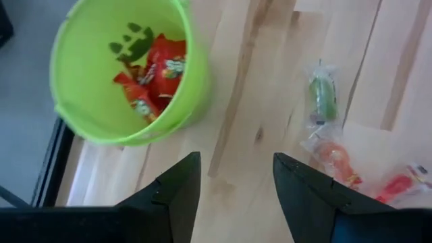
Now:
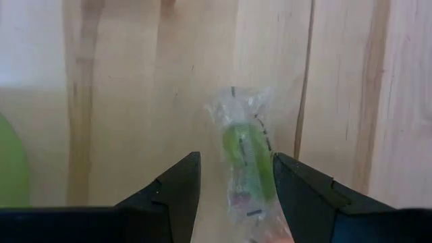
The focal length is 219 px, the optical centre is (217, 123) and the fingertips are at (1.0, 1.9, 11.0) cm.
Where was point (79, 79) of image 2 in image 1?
[245, 52]
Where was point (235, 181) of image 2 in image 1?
[312, 107]
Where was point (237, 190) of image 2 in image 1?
[311, 114]
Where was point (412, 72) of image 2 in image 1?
out of view
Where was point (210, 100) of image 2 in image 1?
[307, 66]
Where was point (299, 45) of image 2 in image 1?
[361, 43]
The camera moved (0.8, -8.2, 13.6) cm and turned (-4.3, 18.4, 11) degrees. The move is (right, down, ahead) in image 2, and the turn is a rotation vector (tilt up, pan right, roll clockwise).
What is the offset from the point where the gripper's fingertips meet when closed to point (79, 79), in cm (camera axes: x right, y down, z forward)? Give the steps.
In image 1: (245, 52)
Lens distortion: small
Corrected for the turn = (245, 52) rotated by (4.3, -18.4, -11) degrees = (158, 34)
Shift in x = 158 - 79 = 79 px
Pixels from centre = 158 - 217 = -59 px
Depth = (focal length × move right - pixels from centre × move ahead) / shift = (219 × 0.8 - (-59) × 13.6) / 79 = (175.2 - (-802.4)) / 79 = 977.6 / 79 = 12.4 cm
Right of the camera = (x - centre x) × depth / focal length = (79 - 217) × 12.4 / 219 = -7.8 cm
Down from the camera = (y - centre y) × depth / focal length = (79 - 123) × 12.4 / 219 = -2.5 cm
Offset = (right, down, depth) - fingertips = (-7.8, -2.5, 12.4) - (1.0, 1.9, 11.0) = (-8.8, -4.4, 1.4) cm
Is that point where the fingertips would close? no
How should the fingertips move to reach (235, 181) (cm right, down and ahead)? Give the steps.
In image 1: (312, 107)
Lens distortion: small
Corrected for the turn = (312, 107) rotated by (4.3, -18.4, -11) degrees = (231, 82)
Shift in y = 82 - 181 = -99 px
Pixels from centre = 82 - 123 = -41 px
Depth = (focal length × move down - pixels from centre × move ahead) / shift = (219 × (-8.2) - (-41) × 13.6) / (-99) = (-1795.8 - (-557.6)) / (-99) = -1238.2 / (-99) = 12.5 cm
Right of the camera = (x - centre x) × depth / focal length = (235 - 217) × 12.5 / 219 = 1.0 cm
Down from the camera = (y - centre y) × depth / focal length = (181 - 123) × 12.5 / 219 = 3.3 cm
Offset = (right, down, depth) - fingertips = (1.0, 3.3, 12.5) - (1.0, 1.9, 11.0) = (0.0, 1.4, 1.5) cm
Is that point where the fingertips would close? no
